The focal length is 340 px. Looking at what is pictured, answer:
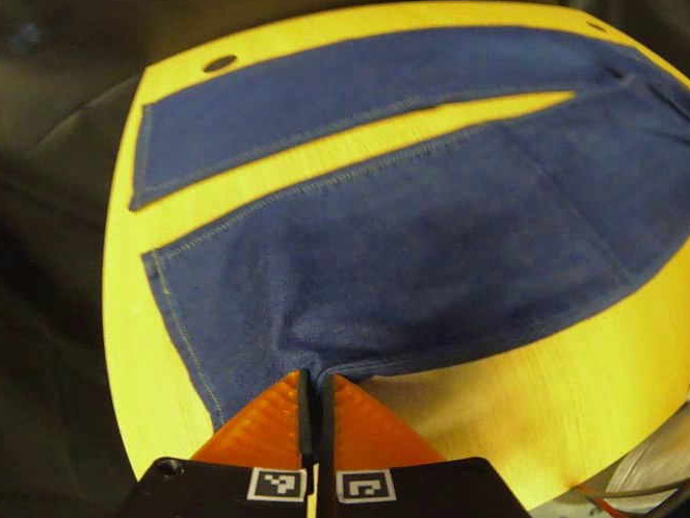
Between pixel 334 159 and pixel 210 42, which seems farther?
pixel 210 42

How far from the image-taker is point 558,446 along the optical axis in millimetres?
131

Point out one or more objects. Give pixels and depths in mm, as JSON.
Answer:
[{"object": "yellow table", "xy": [569, 398], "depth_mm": 144}, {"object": "jeans", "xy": [424, 242], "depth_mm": 196}]

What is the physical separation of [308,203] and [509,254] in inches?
5.35

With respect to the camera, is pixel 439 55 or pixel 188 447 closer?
pixel 188 447

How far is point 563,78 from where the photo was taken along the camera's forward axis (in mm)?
260

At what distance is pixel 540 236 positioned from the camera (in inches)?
7.28

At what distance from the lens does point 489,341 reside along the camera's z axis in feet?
0.54

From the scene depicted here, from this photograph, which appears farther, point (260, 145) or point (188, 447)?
point (260, 145)

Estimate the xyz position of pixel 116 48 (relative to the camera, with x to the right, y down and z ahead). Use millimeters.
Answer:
(-335, -360, 311)

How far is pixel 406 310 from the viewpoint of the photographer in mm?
178

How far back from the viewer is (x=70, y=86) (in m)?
0.32

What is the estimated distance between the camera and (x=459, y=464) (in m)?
0.07

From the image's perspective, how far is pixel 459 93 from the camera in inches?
10.12

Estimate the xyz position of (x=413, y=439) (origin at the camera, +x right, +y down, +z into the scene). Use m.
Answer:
(0.022, 0.063, 0.088)

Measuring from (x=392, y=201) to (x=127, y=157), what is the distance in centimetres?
27.2

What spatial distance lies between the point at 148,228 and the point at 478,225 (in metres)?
0.24

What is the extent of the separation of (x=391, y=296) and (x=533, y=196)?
0.421 feet
